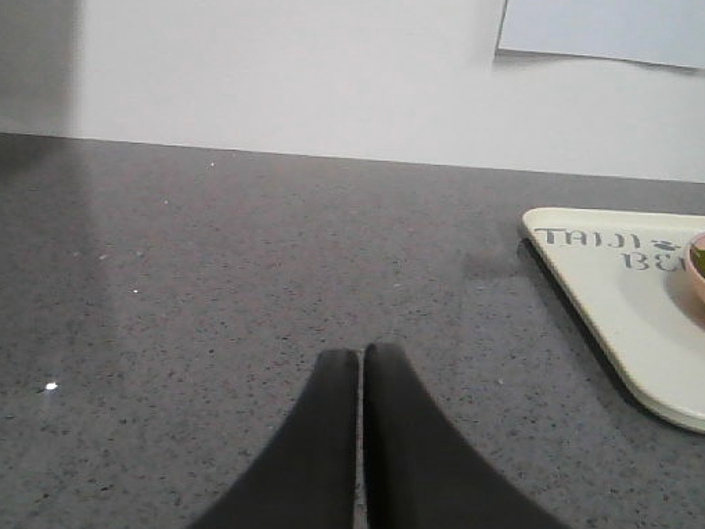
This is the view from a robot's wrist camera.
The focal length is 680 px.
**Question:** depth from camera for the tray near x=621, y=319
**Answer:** approx. 40.3 cm

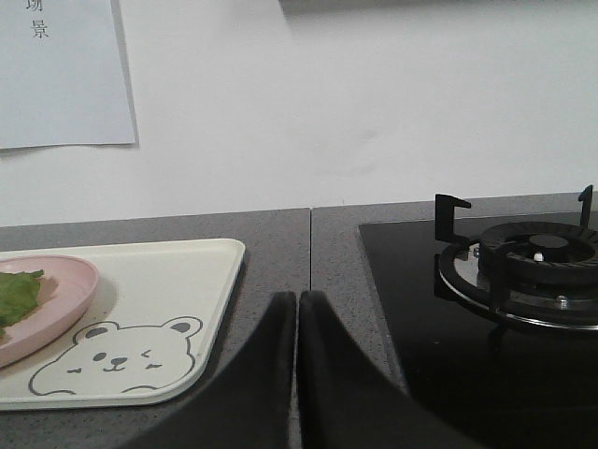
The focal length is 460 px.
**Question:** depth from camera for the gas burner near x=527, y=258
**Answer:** approx. 38.2 cm

